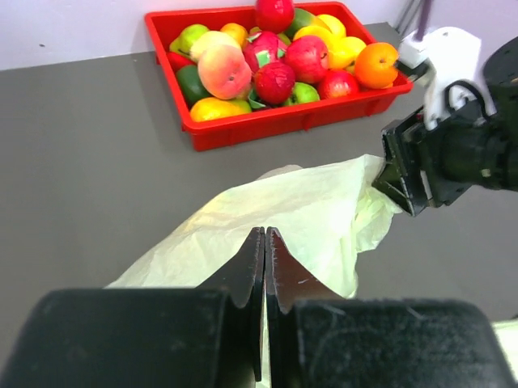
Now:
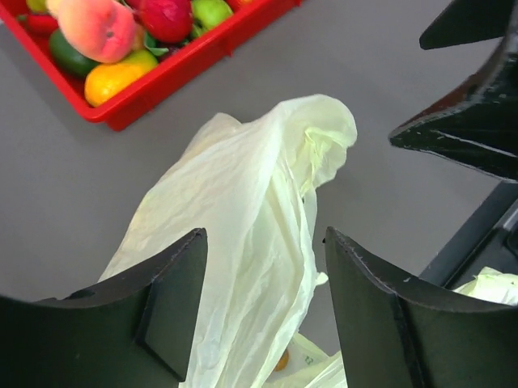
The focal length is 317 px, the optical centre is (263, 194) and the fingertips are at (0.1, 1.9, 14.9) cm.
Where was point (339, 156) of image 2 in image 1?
[384, 223]
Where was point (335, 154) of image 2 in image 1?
[381, 221]
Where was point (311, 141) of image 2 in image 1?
[368, 197]
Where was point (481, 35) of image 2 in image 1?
out of view
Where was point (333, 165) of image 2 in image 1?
[377, 232]
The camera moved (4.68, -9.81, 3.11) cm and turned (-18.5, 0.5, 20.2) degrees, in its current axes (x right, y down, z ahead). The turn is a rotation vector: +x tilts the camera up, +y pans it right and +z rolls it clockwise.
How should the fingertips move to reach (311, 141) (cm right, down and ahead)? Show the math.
Match in image 1: (368, 197)
Lens distortion: small
Without the rotation = (368, 197) rotated by (18.5, -0.5, -20.2) degrees = (348, 54)
Shift in y = 54 - 141 = -87 px
Pixels from centre = 54 - 194 = -140 px
Depth = (focal length * move down - pixels from centre * move ahead) / shift = (317 * (-9.81) - (-140) * 3.11) / (-87) = (-3109.77 - (-435.4)) / (-87) = -2674.37 / (-87) = 30.7 cm
Right of the camera = (x - centre x) * depth / focal length = (311 - 263) * 30.7 / 317 = 4.6 cm
Down from the camera = (y - centre y) * depth / focal length = (141 - 194) * 30.7 / 317 = -5.1 cm
Offset = (right, down, depth) - fingertips = (4.6, -5.1, 30.7) - (0.1, 1.9, 14.9) = (4.5, -7.0, 15.8) cm
Would closing now pinch that exact spot? no
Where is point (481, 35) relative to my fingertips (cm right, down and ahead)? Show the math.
Match in image 1: out of view, so can't triangulate
Depth by eye ≈ 22.2 cm
Right of the camera ≈ 15.6 cm
Down from the camera ≈ -11.3 cm
Offset = (right, down, depth) - fingertips = (15.6, -11.3, 22.2) - (0.1, 1.9, 14.9) = (15.5, -13.2, 7.3) cm
Would closing now pinch that exact spot? no
